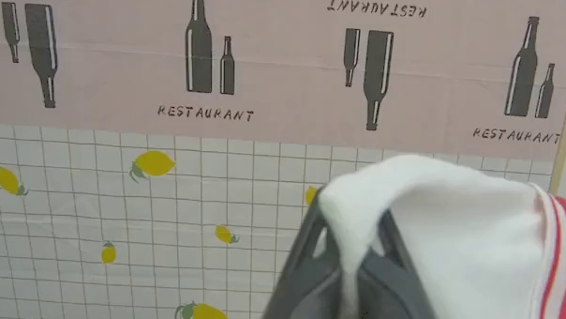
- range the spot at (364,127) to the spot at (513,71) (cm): 29
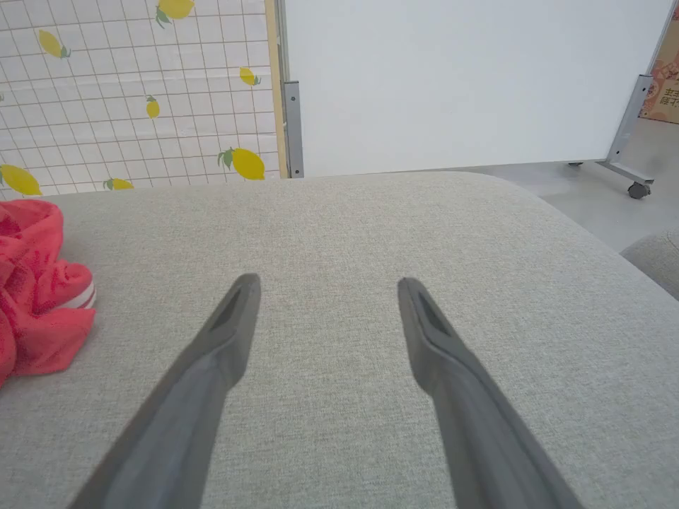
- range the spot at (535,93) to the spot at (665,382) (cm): 117
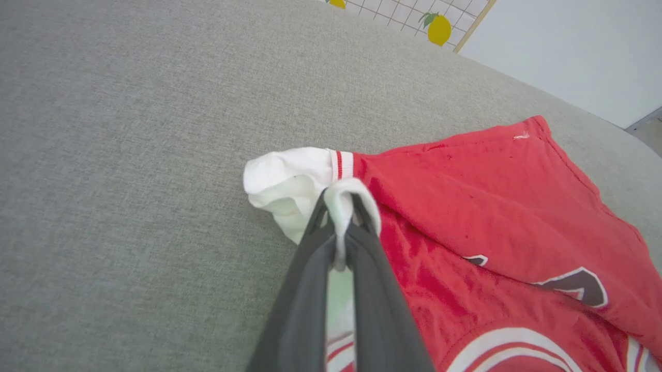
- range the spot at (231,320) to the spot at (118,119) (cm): 15
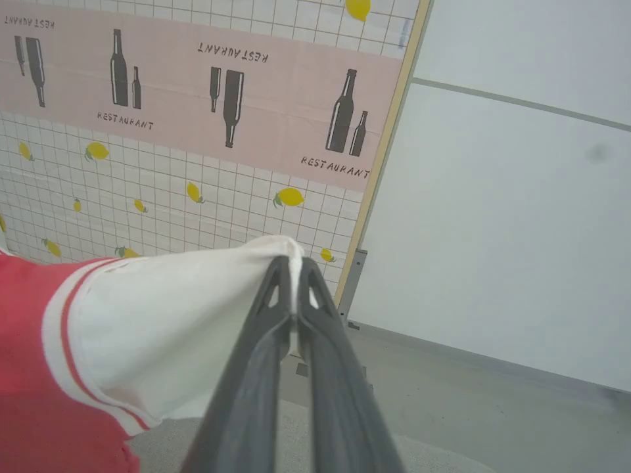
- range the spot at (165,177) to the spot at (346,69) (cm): 56
